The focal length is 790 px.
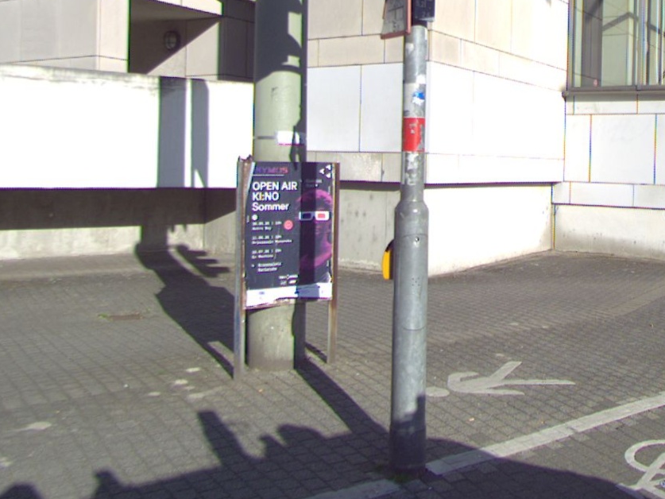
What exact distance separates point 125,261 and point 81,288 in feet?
5.56

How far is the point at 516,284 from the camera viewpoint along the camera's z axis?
8.05 m

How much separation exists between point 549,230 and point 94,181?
20.9ft

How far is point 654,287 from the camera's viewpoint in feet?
26.2

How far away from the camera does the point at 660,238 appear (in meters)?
10.6

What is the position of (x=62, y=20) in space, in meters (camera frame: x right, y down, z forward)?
(-4.04, -3.37, 12.47)

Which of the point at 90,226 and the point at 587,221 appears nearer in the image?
the point at 90,226

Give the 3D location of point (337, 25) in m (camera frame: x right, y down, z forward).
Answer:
(0.06, -2.53, 9.19)

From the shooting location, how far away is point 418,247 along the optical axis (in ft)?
29.2

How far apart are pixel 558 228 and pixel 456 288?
4.36 m

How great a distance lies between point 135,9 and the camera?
45.8ft

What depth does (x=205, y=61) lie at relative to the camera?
46.4ft

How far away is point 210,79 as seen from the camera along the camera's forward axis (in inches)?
557

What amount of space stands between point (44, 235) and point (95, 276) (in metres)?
1.66

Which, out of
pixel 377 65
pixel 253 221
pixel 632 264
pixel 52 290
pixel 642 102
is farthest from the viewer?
pixel 642 102

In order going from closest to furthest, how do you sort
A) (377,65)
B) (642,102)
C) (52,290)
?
(52,290) < (377,65) < (642,102)

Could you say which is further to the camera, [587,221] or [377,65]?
[587,221]

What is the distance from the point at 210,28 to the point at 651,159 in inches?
312

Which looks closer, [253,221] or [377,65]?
[253,221]

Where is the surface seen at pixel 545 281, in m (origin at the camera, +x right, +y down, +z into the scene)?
(2.27, 0.34, 8.26)

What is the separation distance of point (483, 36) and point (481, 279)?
2.91 m

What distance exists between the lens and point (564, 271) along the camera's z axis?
9058 millimetres

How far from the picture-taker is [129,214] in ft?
34.6
